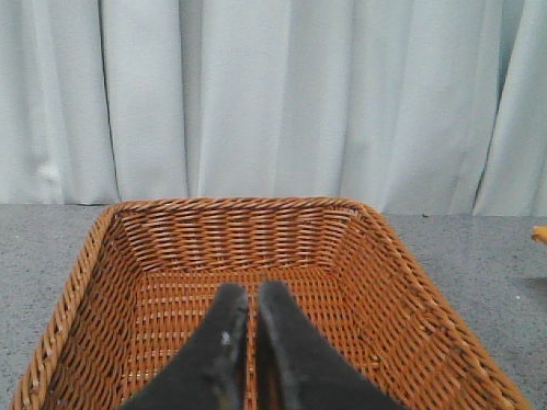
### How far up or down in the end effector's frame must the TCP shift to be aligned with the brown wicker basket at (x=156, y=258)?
14.9 centimeters down.

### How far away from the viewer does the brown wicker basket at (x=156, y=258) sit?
Around 47.7 centimeters.

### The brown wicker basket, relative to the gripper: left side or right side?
Left.

